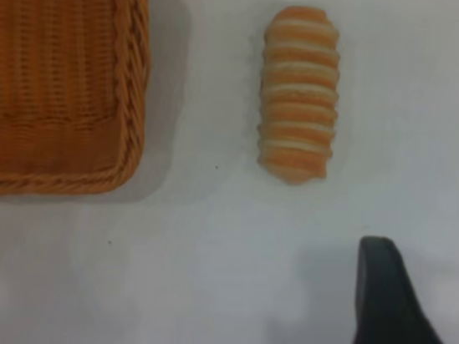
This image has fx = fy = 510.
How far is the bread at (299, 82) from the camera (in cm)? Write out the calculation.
Real size ≈ 14.4 cm
Edges: (295, 183), (303, 7)
Apparent size = sqrt((303 - 295)^2 + (183 - 7)^2) = 176 px
Depth = focal length * real size / apparent size = 510 * 14.4 / 176 = 41.7 cm
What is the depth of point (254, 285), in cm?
39.9
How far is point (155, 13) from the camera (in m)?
0.449
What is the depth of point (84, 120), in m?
0.419
